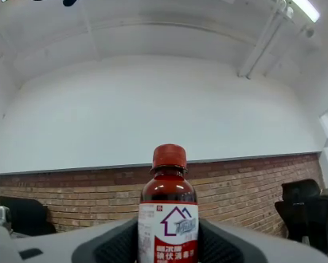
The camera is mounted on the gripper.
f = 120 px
**Question:** How far apart are the surface at (143, 54) and the surface at (80, 70) in real space, point to point? Measure in mm. Roughly is fine.
**Answer:** Approx. 989 millimetres.

**Question:** What is the distance between the camera and the small bottle at (168, 227)? Measure in mm. Roughly is fine.
**Answer:** Approx. 71 millimetres.

**Question:** Range to the surface at (143, 54)? Measure in mm. Roughly is fine.
**Answer:** Approx. 1847 millimetres.

**Question:** Range to the surface at (91, 63)? Measure in mm. Roughly is fine.
**Answer:** Approx. 1690 millimetres.

**Question:** How far is the surface at (165, 126) away from the small bottle at (168, 227)? Measure in mm. Roughly is fine.
**Answer:** Approx. 1065 millimetres.

